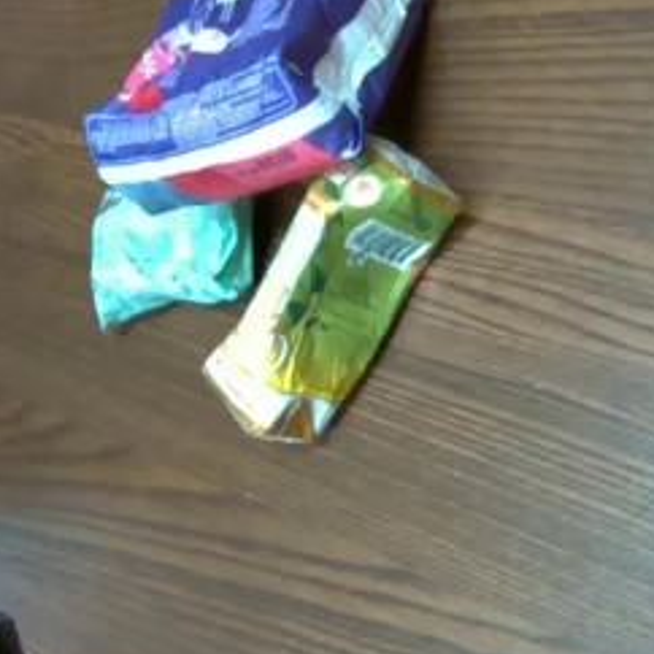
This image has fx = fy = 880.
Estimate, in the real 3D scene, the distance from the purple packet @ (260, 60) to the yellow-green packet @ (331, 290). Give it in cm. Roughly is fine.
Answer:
roughly 10 cm
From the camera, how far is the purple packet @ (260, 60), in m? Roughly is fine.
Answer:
roughly 0.33 m
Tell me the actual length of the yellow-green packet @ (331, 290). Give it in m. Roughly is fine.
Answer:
roughly 0.13 m
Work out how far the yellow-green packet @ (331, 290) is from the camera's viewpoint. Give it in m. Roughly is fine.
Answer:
roughly 0.37 m
